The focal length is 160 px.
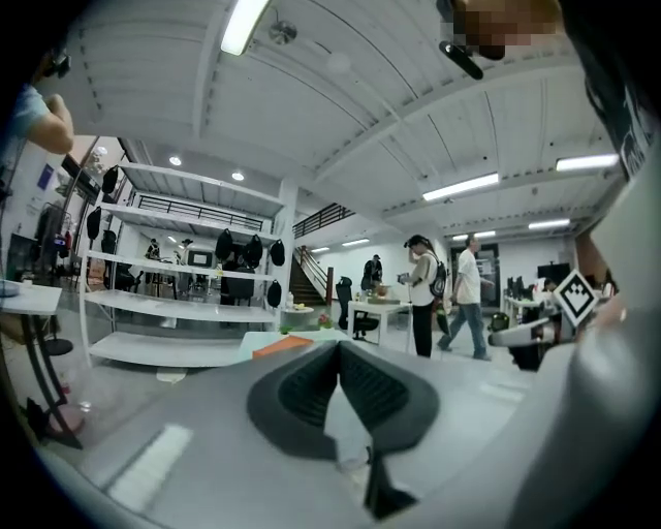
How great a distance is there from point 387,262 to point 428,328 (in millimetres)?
3479

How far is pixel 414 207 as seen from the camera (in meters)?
3.132

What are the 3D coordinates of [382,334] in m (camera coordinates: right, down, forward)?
(0.535, 0.791, 1.608)

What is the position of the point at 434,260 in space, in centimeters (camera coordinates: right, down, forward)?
(113.2, -2.6, 159.9)

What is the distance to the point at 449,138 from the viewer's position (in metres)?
1.439

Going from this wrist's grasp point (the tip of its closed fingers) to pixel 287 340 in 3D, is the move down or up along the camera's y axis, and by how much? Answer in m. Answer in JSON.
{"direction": "down", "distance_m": 0.287}

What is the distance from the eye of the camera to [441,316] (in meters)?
1.535

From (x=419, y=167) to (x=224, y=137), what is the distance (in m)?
2.968

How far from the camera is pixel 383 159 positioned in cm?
207.7

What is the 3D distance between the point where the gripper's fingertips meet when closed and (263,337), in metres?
0.892

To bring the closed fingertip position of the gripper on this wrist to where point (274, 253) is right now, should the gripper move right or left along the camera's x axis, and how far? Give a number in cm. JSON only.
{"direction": "left", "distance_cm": 60.4}

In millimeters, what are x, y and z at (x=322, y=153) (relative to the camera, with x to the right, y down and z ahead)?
(-176, -1652, 2063)

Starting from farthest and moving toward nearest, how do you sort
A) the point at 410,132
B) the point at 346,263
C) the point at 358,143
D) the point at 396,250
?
1. the point at 346,263
2. the point at 396,250
3. the point at 358,143
4. the point at 410,132

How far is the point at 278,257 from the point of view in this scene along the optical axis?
1513 mm

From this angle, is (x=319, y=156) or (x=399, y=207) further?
(x=399, y=207)

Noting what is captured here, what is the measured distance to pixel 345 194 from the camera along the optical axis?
2.994 meters

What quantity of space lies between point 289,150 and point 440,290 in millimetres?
2750

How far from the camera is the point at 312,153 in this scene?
6.799ft

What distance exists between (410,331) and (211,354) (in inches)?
98.58

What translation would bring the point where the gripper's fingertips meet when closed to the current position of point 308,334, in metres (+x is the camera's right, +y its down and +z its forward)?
(-0.176, 0.404, 0.836)

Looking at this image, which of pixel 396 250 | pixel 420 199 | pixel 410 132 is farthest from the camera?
pixel 396 250

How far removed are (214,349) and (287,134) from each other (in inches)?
109.70

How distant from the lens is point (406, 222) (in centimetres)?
429.4

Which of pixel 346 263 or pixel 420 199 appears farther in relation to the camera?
pixel 346 263

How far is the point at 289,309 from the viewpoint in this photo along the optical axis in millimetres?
1660

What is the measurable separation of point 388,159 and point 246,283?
2.785m

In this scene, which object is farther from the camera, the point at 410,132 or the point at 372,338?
the point at 372,338
